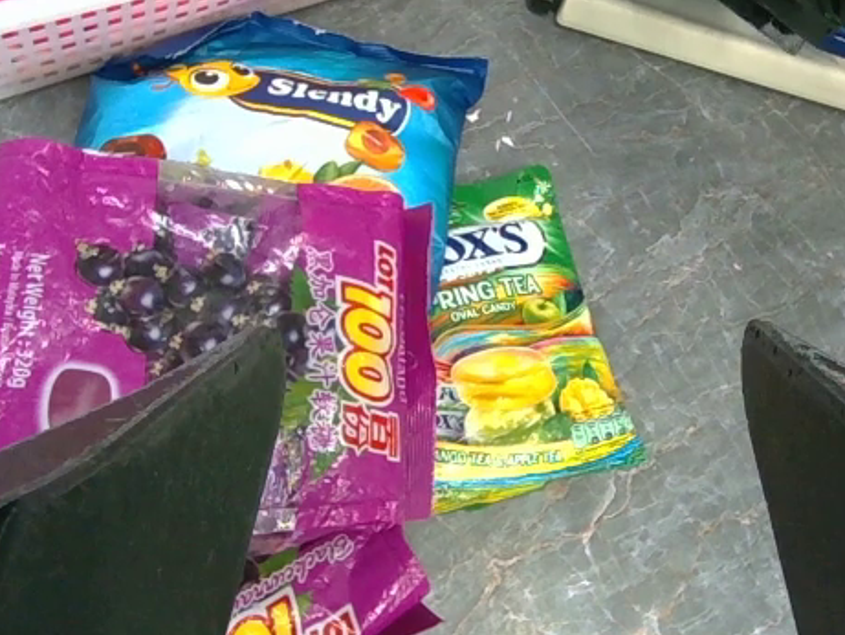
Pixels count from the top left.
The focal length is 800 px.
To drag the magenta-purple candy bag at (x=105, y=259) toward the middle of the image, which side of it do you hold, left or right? right
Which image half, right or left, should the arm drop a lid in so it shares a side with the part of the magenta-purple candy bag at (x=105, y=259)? left
